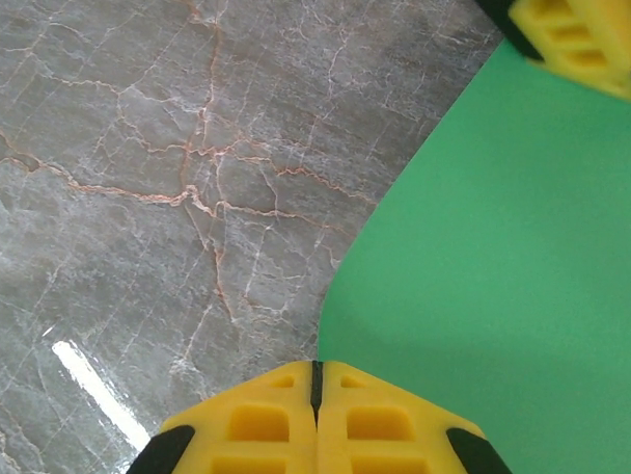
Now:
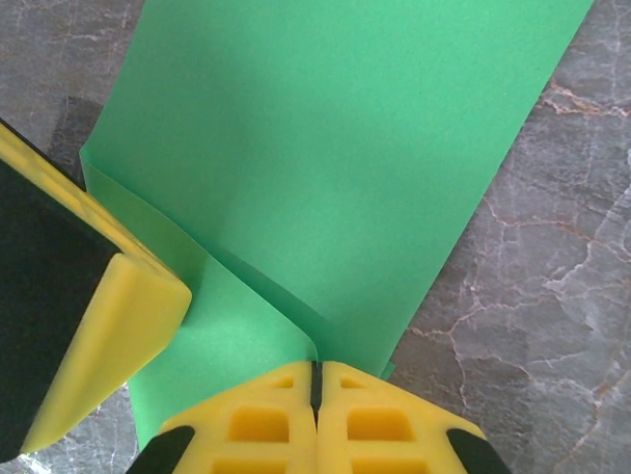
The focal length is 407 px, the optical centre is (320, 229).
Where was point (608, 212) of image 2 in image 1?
out of view
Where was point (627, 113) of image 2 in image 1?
out of view
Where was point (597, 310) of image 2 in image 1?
out of view
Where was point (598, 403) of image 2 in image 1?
out of view
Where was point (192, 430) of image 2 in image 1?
on the gripper
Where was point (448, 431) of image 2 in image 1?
on the gripper
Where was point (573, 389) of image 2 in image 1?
out of view
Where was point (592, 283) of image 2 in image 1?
out of view
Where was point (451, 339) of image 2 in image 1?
out of view
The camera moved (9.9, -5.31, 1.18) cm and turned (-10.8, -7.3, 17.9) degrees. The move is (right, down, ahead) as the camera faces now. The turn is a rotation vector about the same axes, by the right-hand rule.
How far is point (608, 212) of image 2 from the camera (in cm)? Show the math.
Same point in image 1: out of view, so can't triangulate
Estimated depth ≈ 8.3 cm
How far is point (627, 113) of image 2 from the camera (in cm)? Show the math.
Same point in image 1: out of view, so can't triangulate
Estimated depth ≈ 8.2 cm
